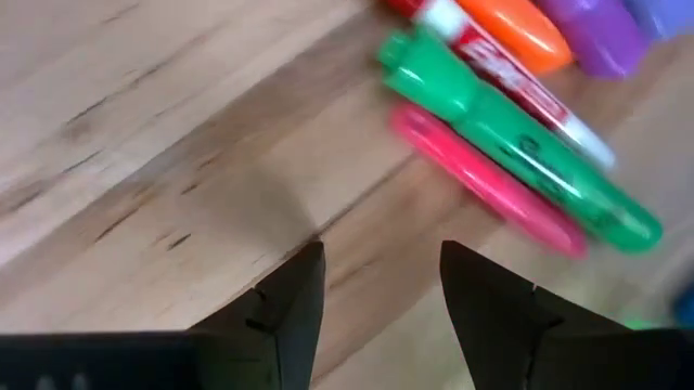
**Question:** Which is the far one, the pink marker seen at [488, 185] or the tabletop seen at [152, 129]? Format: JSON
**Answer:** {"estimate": "pink marker"}

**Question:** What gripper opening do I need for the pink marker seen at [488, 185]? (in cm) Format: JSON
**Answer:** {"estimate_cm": 1.1}

